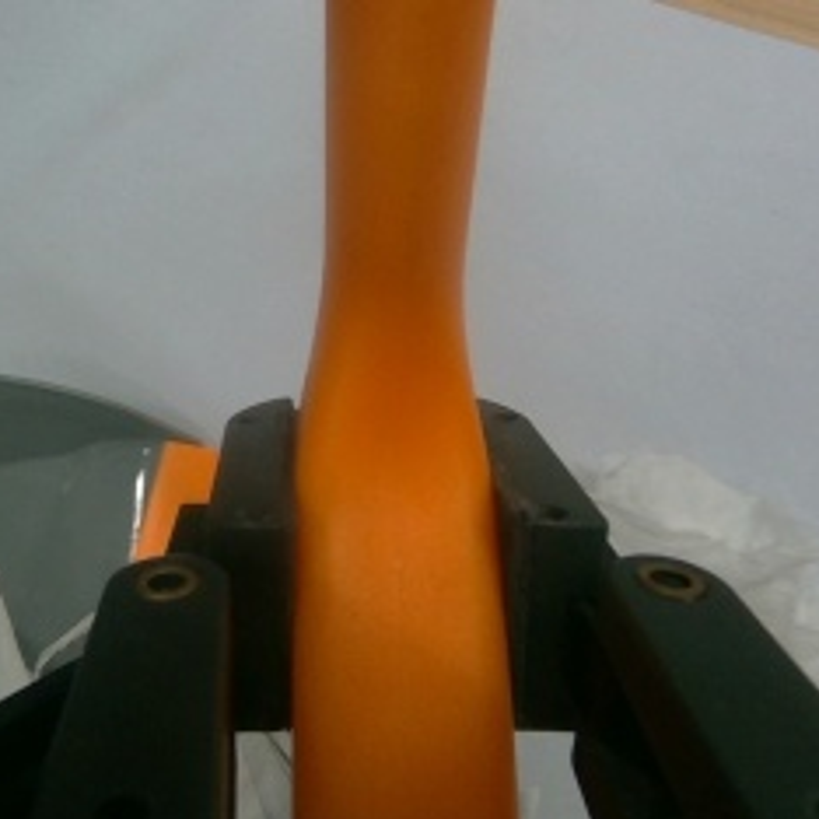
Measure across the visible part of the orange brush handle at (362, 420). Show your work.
Real size ≈ 2.2 cm
Opposite edges: (299, 420), (477, 420)
Apparent size = 477 − 299 = 178 px
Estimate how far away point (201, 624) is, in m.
0.065
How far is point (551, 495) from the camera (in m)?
0.080
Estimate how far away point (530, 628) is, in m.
0.076
